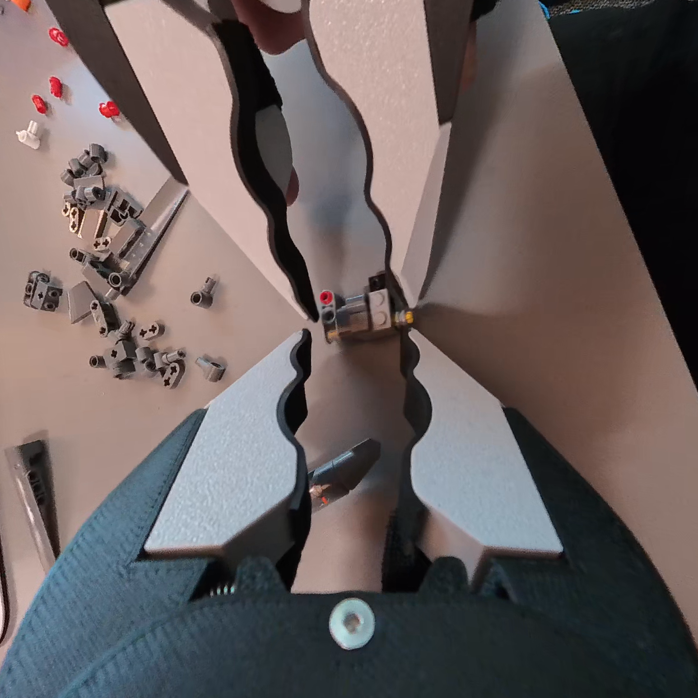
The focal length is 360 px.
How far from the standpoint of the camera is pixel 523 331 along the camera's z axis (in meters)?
0.140

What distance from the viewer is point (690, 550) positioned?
0.114m

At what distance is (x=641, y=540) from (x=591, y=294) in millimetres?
88

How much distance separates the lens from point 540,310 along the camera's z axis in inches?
5.45

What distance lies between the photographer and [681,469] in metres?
0.118

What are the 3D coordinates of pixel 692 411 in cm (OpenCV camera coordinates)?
(11.5, 2.2, 11.9)

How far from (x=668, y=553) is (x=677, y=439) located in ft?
0.126

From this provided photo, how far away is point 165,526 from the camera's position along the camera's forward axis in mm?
64

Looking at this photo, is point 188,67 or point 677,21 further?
point 677,21

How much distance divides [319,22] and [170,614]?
11.6 centimetres

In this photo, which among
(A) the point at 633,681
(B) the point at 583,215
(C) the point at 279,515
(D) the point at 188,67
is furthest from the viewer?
(B) the point at 583,215

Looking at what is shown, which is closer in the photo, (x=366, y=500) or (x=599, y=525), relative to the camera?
(x=599, y=525)

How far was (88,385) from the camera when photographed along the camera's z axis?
22.0cm

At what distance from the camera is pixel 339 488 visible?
0.478 ft

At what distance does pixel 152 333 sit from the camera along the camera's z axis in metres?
0.200

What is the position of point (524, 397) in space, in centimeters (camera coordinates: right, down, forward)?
(6.7, 2.0, 13.7)

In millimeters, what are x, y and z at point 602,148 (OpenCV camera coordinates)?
(178, -139, 262)

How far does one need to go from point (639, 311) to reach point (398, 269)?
0.284ft

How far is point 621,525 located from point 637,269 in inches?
4.06

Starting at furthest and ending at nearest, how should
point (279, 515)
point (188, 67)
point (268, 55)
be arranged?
point (268, 55), point (188, 67), point (279, 515)

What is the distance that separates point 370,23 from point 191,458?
10.3 cm

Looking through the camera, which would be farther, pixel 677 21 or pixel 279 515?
pixel 677 21

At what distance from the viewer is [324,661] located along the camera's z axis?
0.043m
